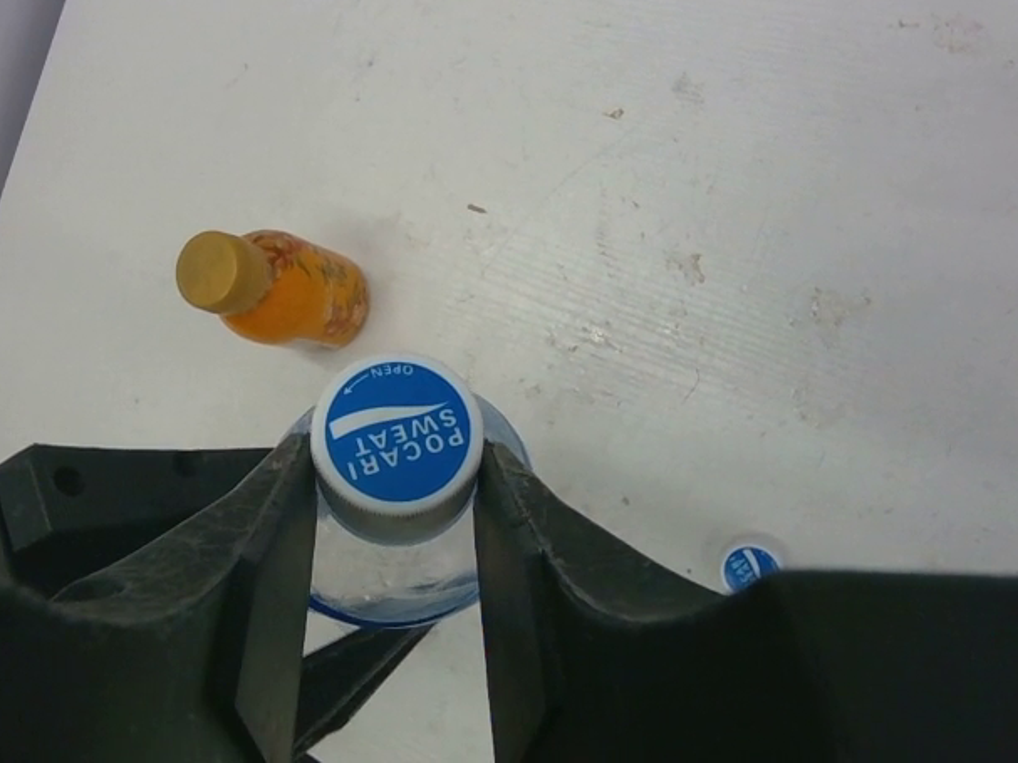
1. If pixel size alone were used to judge real size, would that method underestimate or overestimate the blue-and-white cap at 396,436 relative to the small orange bottle at 290,294?
overestimate
2. To make 'the small orange bottle at 290,294 is ___ the camera than the blue-and-white cap at 396,436' true, which would you put in the blank, closer to or farther from?
farther from
3. To move the small orange bottle at 290,294 toward the frame edge it is already nearest, should the wrist yaw left or right?
right
4. Turn the photo upside down with a half-turn. Is the blue-and-white cap at 396,436 then to the left or right of the orange-gold cap at 212,272?
left
5. A speaker who always confuses left and right asks for 'the left one' of the orange-gold cap at 212,272 and the blue-and-white cap at 396,436 in this picture. Which do they actually want, the blue-and-white cap at 396,436 or the orange-gold cap at 212,272?
the blue-and-white cap
